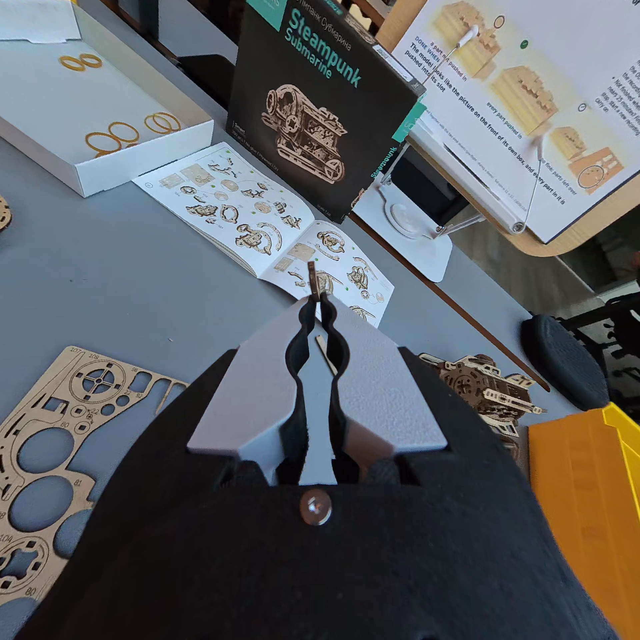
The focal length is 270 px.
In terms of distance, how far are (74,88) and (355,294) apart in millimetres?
372

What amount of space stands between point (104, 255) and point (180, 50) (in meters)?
0.39

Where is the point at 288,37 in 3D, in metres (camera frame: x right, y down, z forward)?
(-0.031, -0.276, 0.263)

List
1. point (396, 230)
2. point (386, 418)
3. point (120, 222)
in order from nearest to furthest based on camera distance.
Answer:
1. point (386, 418)
2. point (120, 222)
3. point (396, 230)

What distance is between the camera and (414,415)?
7.2 centimetres

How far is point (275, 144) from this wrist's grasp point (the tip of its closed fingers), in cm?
29.1

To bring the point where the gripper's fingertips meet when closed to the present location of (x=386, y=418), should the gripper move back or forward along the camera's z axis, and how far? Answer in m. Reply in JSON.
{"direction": "back", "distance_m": 0.082}

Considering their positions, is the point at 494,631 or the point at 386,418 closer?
the point at 494,631

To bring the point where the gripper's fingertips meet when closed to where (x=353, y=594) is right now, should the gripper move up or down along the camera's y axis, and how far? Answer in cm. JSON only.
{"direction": "down", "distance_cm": 5.4}

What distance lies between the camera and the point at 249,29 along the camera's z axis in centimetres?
27.2

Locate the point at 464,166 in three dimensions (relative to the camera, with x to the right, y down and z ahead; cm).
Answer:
(17.4, -18.4, 32.2)

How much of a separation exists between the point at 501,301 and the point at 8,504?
0.67 metres

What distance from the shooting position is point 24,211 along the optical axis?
212 mm

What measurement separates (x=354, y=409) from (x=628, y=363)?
4.46 metres

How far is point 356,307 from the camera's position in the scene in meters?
0.33

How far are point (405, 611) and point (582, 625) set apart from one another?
2.7 cm

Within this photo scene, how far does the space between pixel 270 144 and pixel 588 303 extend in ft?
15.06

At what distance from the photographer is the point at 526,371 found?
0.46 m

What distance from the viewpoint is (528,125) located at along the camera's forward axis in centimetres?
29.3

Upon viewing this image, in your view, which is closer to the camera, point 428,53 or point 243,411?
point 243,411

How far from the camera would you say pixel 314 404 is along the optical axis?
256mm

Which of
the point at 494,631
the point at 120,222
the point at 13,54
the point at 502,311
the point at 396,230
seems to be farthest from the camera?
the point at 502,311

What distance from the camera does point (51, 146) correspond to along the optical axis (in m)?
0.24

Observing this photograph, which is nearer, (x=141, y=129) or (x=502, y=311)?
(x=141, y=129)

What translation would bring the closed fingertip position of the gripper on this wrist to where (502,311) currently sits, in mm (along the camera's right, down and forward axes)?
(353, -3, 365)

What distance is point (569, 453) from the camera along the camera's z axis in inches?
12.85

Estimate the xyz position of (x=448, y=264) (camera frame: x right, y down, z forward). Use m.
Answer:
(0.239, -0.102, 0.498)
